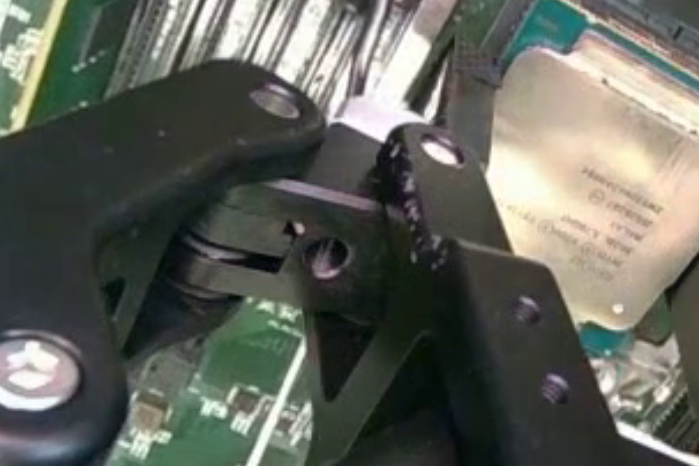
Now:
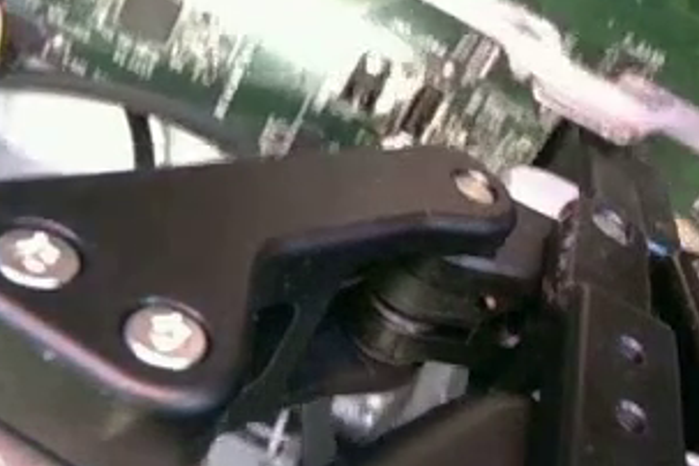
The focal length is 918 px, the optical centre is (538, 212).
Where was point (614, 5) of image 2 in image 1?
hidden
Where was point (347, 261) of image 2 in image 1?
on the gripper
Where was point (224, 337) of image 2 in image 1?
on the gripper
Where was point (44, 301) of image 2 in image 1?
on the gripper
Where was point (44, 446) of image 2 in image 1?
on the gripper
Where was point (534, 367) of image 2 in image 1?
on the gripper
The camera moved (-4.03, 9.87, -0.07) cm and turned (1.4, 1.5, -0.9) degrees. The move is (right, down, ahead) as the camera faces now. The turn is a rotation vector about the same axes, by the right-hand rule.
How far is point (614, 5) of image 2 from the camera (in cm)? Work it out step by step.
Same point in image 1: hidden, so can't triangulate
Estimated depth ≈ 19.3 cm
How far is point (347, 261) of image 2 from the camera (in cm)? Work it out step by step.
Same point in image 1: it moves with the camera, so can't triangulate
Estimated depth ≈ 9.8 cm
